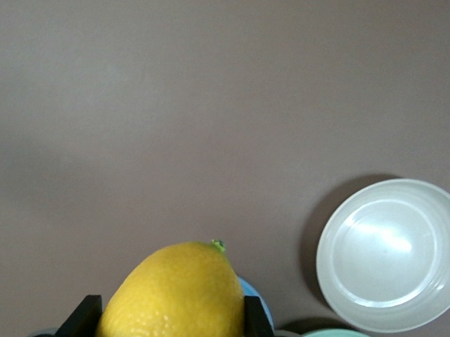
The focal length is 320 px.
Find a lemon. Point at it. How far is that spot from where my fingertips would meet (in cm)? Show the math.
Where the fingertips would meet: pixel (172, 317), depth: about 16.4 cm
Lemon: pixel (170, 328), depth: about 11.5 cm
Forward = object depth - fingertip depth = 11.5 - 16.4 = -4.9 cm
Right of the fingertips: about 0.2 cm
Down from the fingertips: about -1.5 cm
Total distance = sqrt(forward^2 + right^2 + down^2) = sqrt((-4.9)^2 + 0.2^2 + (-1.5)^2) = 5.1 cm
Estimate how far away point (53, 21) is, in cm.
37.6
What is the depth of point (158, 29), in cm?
37.8
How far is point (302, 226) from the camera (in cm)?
41.0
